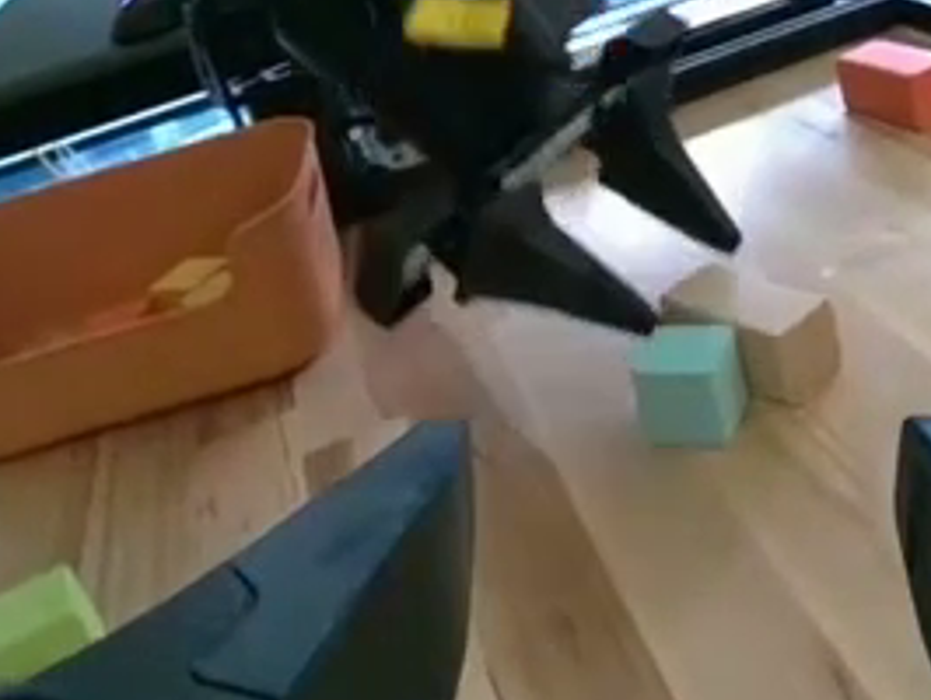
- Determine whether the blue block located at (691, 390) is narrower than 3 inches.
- yes
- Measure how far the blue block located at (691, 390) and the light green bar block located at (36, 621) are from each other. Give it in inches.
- roughly 8.5 inches
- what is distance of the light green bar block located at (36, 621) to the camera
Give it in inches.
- roughly 13.7 inches
